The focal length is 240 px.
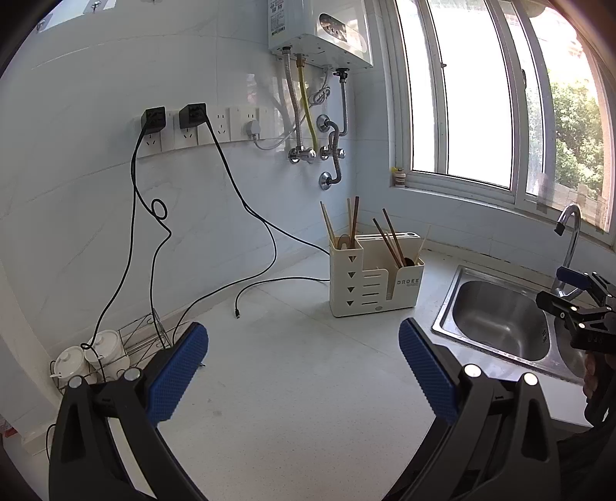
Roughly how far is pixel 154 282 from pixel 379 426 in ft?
1.747

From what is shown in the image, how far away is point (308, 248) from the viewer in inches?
32.72

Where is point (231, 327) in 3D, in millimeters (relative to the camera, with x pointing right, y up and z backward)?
(-169, -160, -518)

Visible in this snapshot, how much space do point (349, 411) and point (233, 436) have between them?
0.187 meters

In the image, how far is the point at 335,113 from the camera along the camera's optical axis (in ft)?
2.416

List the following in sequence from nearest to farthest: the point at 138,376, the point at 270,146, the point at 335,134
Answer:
1. the point at 138,376
2. the point at 270,146
3. the point at 335,134

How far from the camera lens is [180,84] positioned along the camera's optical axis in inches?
14.06

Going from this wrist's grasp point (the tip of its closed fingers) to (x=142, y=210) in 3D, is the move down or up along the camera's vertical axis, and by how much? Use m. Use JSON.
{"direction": "up", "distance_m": 0.134}

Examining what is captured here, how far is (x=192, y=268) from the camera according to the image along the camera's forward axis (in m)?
0.532

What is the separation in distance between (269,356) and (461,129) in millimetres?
1006

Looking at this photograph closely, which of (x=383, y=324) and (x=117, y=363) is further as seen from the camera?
(x=383, y=324)

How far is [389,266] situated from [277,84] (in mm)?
576

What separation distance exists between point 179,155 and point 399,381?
24.63 inches

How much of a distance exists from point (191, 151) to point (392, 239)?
0.491 meters

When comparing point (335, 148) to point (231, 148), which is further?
point (335, 148)

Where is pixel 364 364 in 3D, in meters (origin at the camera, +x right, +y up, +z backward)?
(0.112, -0.197, -0.402)

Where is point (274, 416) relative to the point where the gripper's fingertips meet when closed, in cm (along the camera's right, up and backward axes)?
(-4.8, -21.6, -18.4)

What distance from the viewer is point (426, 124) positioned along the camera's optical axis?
74.2 centimetres

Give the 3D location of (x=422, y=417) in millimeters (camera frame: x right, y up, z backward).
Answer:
(187, -253, -278)

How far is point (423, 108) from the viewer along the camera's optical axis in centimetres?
71.8

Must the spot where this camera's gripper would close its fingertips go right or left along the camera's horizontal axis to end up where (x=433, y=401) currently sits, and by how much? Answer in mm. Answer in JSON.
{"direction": "right", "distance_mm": 50}

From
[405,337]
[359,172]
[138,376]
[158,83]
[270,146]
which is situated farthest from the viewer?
[359,172]

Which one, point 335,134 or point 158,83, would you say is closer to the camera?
point 158,83

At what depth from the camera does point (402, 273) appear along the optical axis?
487mm

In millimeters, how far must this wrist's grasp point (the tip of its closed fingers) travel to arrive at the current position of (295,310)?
449

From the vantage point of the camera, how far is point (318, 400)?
13.44 inches

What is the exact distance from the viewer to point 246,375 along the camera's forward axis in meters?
0.394
